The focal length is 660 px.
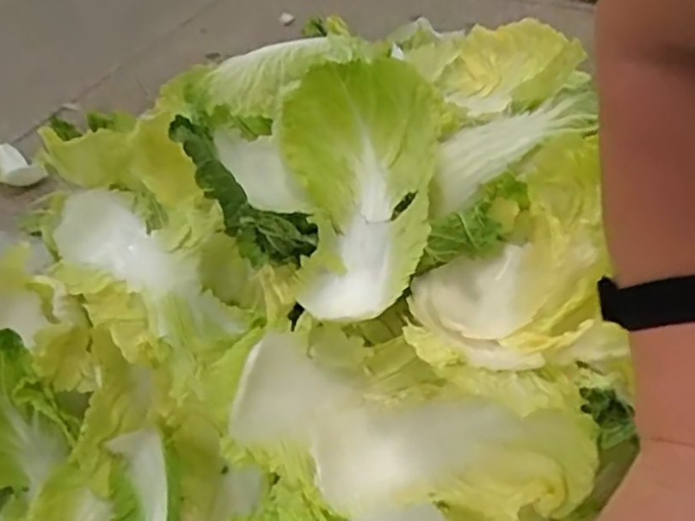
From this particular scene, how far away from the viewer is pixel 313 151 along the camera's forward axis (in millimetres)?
667

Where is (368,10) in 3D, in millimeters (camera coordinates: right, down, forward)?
(44, -521, 1380)

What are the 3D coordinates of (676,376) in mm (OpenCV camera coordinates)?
(151, 54, 301)

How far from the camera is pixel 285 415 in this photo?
565 mm

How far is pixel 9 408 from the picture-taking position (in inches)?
27.63

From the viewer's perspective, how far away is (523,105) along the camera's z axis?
71.3cm

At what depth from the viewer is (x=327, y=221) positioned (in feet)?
2.044

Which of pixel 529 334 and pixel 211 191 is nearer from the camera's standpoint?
pixel 211 191

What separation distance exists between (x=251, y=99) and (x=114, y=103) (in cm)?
80.0

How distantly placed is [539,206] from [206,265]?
335 mm

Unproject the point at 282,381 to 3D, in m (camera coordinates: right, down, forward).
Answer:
(-0.055, 0.103, 0.564)

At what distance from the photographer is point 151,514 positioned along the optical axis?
2.174 ft

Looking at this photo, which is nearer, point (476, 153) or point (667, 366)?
point (667, 366)

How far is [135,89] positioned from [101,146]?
760mm

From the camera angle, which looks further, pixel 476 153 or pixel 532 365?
pixel 476 153

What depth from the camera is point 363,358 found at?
0.591 m

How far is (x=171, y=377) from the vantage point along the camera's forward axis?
0.647m

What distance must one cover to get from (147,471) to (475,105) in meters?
0.548

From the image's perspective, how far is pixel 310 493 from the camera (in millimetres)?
558

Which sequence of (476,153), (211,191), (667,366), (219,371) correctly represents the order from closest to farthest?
(667,366) → (211,191) → (219,371) → (476,153)

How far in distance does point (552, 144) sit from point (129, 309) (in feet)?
1.482

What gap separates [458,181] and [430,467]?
0.867 feet

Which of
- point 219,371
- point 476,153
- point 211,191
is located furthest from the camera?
point 476,153
